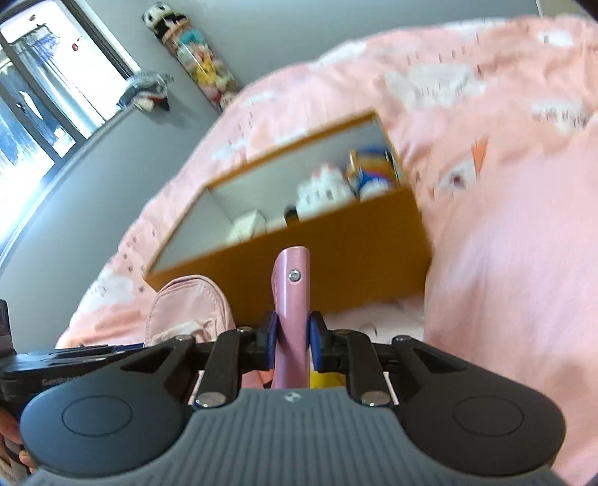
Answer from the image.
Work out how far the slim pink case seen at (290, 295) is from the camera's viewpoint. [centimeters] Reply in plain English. Looking through the camera, the slim pink case seen at (290, 295) is about 13.1 centimeters away.
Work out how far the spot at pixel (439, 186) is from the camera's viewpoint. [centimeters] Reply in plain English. Looking through the camera, the spot at pixel (439, 186) is about 27.5 centimeters away.
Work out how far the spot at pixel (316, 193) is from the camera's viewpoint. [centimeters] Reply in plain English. Looking through the camera, the spot at pixel (316, 193) is about 35.7 centimeters away.
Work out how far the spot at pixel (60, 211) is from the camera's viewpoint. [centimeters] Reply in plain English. Looking through the camera, the spot at pixel (60, 211) is about 107.8 centimeters away.
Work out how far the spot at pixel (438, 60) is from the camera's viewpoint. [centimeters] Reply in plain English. Looking through the camera, the spot at pixel (438, 60) is about 44.3 centimeters away.
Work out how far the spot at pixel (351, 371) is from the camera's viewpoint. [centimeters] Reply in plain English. Looking through the camera, the spot at pixel (351, 371) is about 7.1 centimeters away.
